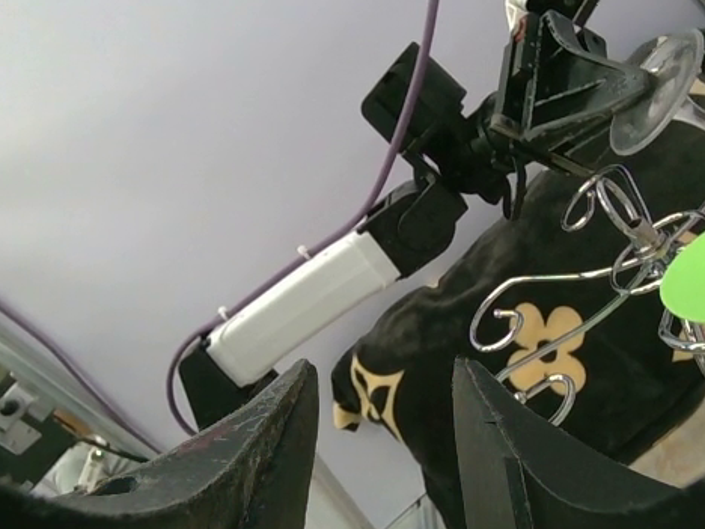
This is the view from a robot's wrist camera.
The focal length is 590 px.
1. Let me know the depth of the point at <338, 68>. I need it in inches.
About 31 in.
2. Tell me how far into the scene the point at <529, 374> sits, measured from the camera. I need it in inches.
About 25 in.
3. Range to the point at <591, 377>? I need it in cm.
About 62 cm.
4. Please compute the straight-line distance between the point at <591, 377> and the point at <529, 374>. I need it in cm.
About 7 cm.
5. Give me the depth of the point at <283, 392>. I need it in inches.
About 5 in.
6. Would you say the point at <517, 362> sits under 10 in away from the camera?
No.
